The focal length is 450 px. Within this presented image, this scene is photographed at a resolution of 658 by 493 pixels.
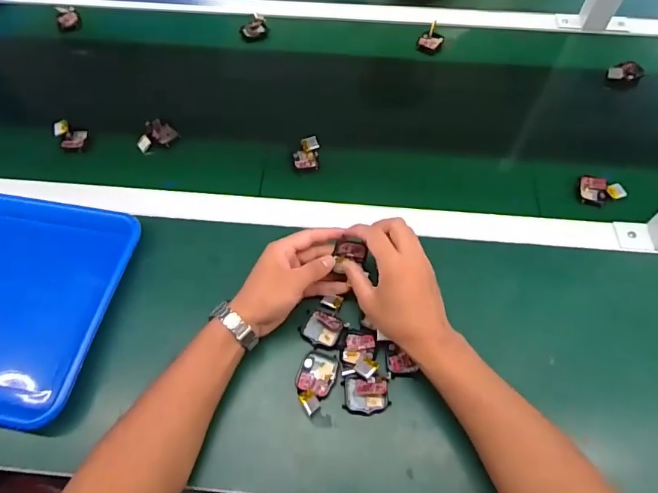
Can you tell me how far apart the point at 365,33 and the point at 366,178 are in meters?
0.289

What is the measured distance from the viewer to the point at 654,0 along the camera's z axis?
36.92 inches

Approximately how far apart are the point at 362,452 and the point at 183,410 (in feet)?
0.576

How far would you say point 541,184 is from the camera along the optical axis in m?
0.600

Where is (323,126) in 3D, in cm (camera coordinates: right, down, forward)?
(-0.8, -16.5, 62.7)

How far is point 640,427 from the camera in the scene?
18.28 inches

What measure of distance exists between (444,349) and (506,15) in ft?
2.113

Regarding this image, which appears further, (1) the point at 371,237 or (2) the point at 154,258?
(2) the point at 154,258

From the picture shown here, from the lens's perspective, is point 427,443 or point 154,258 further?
point 154,258

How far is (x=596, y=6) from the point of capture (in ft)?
2.382

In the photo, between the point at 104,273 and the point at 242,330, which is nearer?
the point at 242,330

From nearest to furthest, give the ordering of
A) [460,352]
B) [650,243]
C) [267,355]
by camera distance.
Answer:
[460,352], [267,355], [650,243]

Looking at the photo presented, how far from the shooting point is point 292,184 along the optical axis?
611mm

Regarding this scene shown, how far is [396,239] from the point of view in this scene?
44.9cm

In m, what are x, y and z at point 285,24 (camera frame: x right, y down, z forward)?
(-0.074, -0.374, 0.764)

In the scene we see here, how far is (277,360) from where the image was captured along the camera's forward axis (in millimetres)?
490

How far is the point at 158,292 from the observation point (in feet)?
1.799

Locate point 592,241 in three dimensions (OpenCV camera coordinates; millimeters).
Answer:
(323, -6, 556)

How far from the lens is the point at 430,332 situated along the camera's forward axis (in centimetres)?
42.4

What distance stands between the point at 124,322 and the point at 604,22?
84.8 centimetres

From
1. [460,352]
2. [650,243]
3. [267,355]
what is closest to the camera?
[460,352]

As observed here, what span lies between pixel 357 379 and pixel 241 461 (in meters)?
0.139

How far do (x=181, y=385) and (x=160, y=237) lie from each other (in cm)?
20.2
